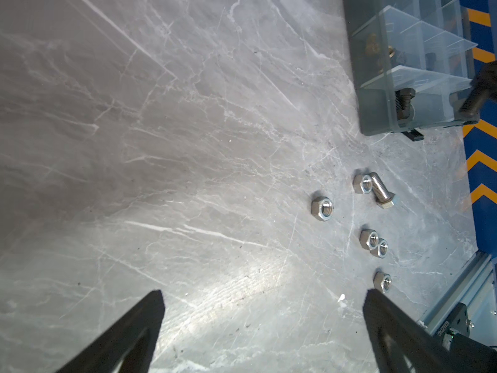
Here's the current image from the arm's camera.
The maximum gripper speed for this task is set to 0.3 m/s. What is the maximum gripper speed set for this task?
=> 0.3 m/s
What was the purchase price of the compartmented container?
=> The price of the container cannot be determined from the photo.
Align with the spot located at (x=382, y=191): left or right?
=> right
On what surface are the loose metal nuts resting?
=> The loose metal nuts are resting on the grey, marble-patterned surface.
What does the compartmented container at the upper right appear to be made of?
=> Translucent plastic
